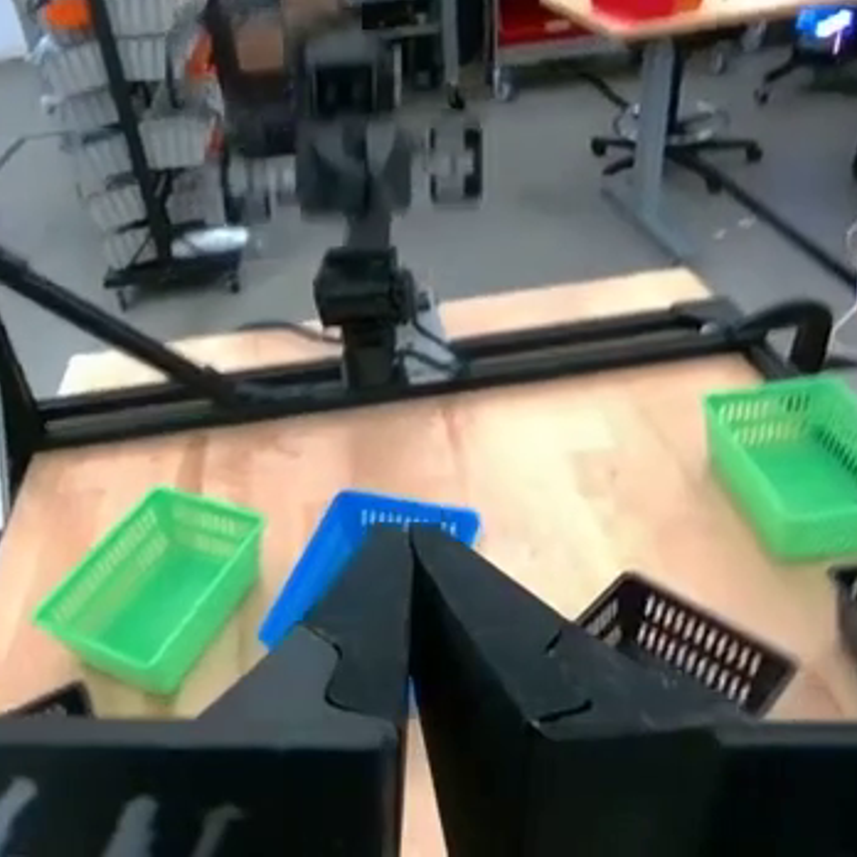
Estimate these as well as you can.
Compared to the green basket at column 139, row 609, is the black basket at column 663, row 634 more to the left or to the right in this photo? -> right
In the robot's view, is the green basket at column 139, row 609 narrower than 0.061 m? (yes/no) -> no
